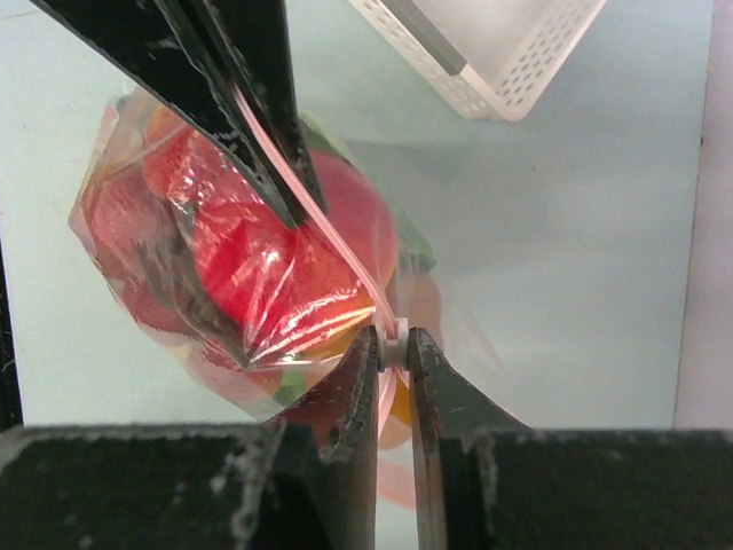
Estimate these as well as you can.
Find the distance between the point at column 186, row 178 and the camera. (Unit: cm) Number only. 17.6
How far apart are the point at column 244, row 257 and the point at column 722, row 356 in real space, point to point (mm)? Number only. 638
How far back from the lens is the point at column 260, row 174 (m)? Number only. 0.129
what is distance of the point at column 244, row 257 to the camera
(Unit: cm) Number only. 16.9
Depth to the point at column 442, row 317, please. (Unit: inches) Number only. 19.3
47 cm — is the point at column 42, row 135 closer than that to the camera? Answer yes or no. Yes
